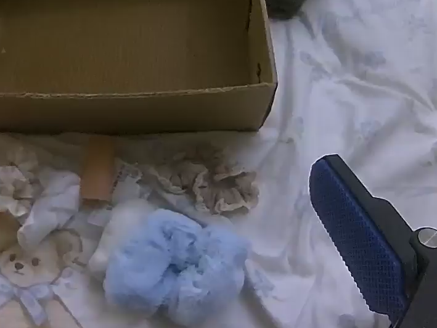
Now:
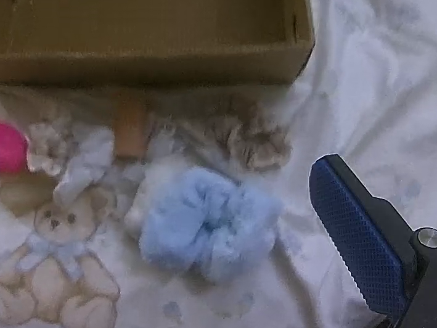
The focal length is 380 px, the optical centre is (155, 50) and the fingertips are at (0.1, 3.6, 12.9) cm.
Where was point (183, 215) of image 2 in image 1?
[149, 256]
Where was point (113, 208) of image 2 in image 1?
[78, 253]
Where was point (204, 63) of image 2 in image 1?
[170, 105]
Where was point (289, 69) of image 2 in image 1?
[254, 116]
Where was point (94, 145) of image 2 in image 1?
[60, 189]
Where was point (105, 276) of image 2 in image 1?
[70, 320]
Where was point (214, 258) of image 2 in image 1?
[182, 298]
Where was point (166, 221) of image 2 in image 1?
[132, 262]
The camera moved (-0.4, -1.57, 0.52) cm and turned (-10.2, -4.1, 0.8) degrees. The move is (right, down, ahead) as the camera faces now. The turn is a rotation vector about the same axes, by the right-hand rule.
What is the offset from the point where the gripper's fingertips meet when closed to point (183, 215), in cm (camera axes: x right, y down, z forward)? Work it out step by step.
In image 1: (149, 256)
Lens distortion: too large to triangulate
Estimated depth ≈ 21.1 cm
Right of the camera ≈ 1.7 cm
Down from the camera ≈ 9.8 cm
Offset = (right, down, depth) - fingertips = (1.7, 9.8, 21.1) - (0.1, 3.6, 12.9) = (1.6, 6.2, 8.2) cm
If I closed now, would that point be between the fingertips? no
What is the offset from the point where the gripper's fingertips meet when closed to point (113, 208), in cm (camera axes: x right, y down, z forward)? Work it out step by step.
In image 1: (78, 253)
Lens distortion: too large to triangulate
Estimated depth ≈ 26.3 cm
Right of the camera ≈ -3.1 cm
Down from the camera ≈ 11.7 cm
Offset = (right, down, depth) - fingertips = (-3.1, 11.7, 26.3) - (0.1, 3.6, 12.9) = (-3.2, 8.1, 13.4) cm
If I closed now, would that point be between the fingertips? no
